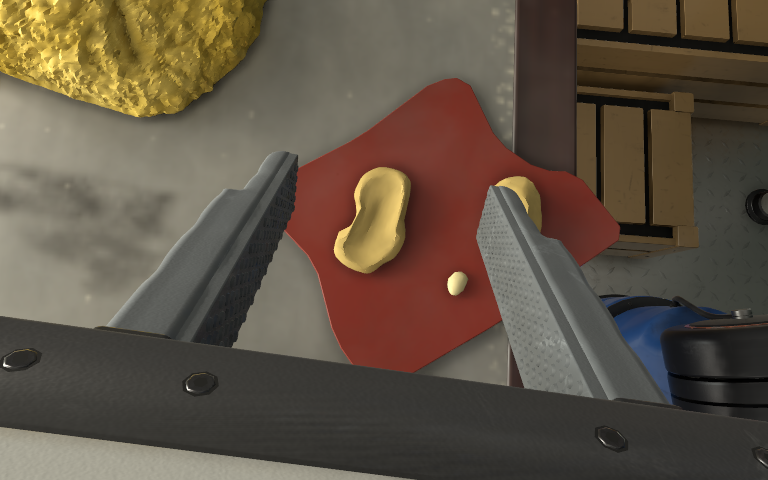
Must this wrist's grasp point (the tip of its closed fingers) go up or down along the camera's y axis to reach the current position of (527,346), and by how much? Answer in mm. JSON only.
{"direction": "down", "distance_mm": 45}

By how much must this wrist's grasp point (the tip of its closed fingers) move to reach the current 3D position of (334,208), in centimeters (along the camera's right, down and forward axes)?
(-3.0, 0.0, 8.2)

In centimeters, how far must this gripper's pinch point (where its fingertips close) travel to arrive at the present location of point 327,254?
8.8

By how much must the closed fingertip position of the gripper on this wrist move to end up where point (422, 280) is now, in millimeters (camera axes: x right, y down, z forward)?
(19, 40, 78)

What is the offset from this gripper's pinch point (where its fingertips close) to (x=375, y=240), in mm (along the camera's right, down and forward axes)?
(-7, 17, 75)

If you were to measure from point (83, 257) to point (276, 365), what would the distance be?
0.250 meters

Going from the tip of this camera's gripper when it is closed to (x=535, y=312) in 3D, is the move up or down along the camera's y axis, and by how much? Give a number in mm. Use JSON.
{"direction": "down", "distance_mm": 36}

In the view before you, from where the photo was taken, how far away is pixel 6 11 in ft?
0.826

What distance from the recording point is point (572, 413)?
77 mm

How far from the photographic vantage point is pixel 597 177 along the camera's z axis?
0.703 m

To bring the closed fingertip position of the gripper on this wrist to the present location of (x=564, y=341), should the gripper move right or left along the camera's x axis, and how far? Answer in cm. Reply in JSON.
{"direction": "right", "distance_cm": 3.8}

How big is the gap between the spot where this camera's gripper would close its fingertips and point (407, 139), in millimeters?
100

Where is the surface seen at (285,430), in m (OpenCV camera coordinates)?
(-0.013, 0.024, 0.066)

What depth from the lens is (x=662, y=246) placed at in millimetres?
701

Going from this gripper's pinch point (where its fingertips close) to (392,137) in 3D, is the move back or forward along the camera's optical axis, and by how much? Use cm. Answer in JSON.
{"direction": "forward", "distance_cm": 9.0}

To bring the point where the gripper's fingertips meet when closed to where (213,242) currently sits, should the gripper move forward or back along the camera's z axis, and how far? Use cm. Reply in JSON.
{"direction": "back", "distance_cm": 8.1}

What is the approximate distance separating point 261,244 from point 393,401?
8.5 centimetres

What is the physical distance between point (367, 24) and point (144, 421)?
0.291m

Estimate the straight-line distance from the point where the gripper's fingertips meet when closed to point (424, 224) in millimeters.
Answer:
86

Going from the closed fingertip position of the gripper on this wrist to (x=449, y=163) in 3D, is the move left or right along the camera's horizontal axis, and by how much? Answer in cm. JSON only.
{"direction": "right", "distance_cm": 3.5}
